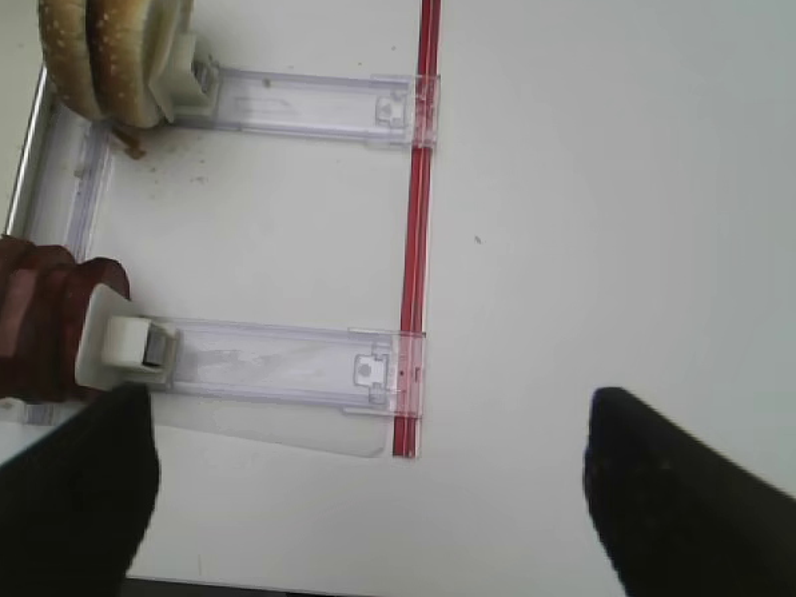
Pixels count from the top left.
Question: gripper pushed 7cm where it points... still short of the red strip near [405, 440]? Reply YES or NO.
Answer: YES

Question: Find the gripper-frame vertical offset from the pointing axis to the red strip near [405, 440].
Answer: 10.9cm down

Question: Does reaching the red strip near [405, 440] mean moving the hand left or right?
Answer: right

